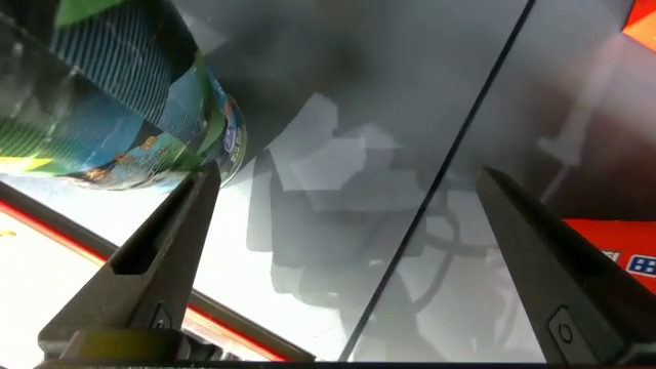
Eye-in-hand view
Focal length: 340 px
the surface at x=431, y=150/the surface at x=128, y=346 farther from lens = the surface at x=431, y=150
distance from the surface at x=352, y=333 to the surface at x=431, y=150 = 118 mm
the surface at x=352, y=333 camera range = 188 mm
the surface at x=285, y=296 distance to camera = 184 mm
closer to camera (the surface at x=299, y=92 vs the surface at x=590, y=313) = the surface at x=590, y=313
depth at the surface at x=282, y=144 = 197 mm
